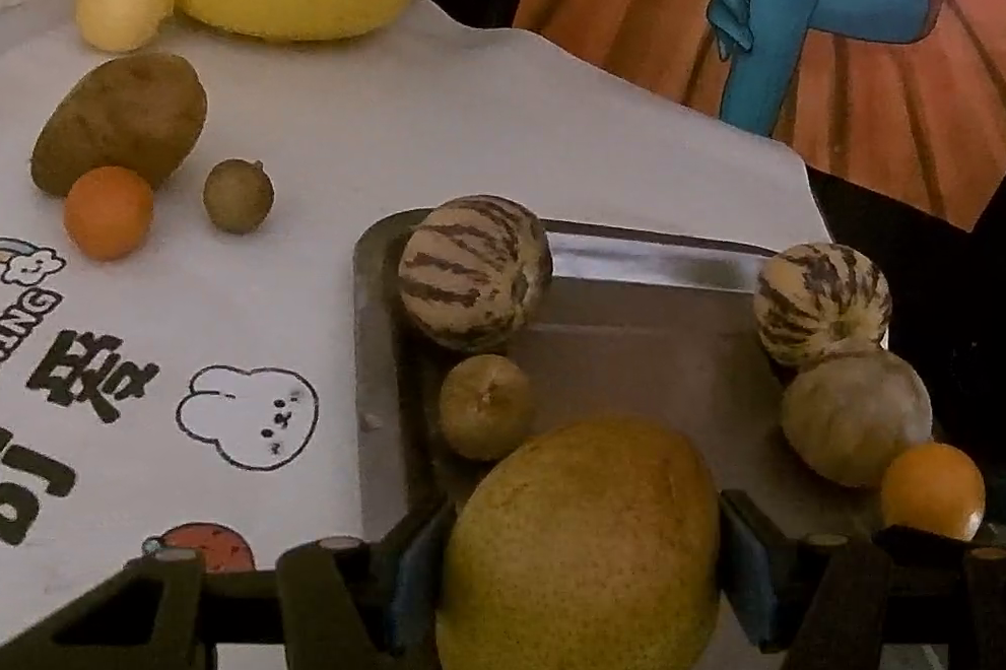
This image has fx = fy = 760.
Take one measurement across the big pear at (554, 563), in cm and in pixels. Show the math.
Physical span: about 4.7 cm
Edge pixels: (445, 563), (716, 563)
Span in pixels = 716 - 445 = 271 px
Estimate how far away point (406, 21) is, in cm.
50.2
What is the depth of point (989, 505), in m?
0.207
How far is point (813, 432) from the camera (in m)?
0.235
